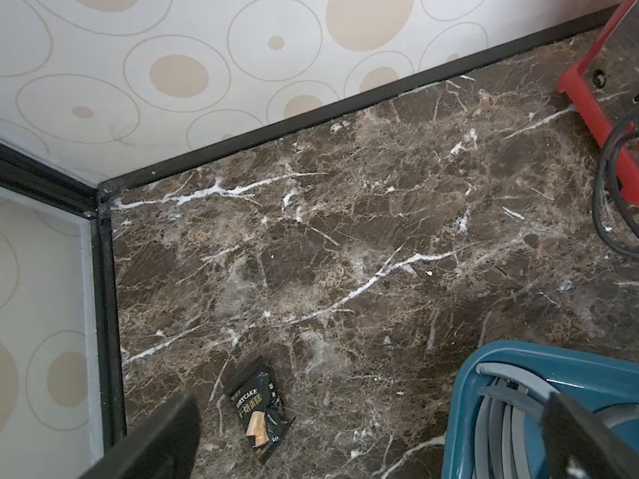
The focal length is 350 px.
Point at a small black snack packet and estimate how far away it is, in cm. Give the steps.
Location: (253, 395)
Edges: (240, 420), (280, 401)
Size in the image = sqrt((280 - 240)^2 + (420 - 401)^2) = 44 px
Actual size: about 4.2 cm
Depth = focal length * actual size / size in the image = 350 * 4.2 / 44 = 33.4 cm
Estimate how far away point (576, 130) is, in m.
0.43
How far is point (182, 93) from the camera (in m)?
0.40
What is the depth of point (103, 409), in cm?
41.7
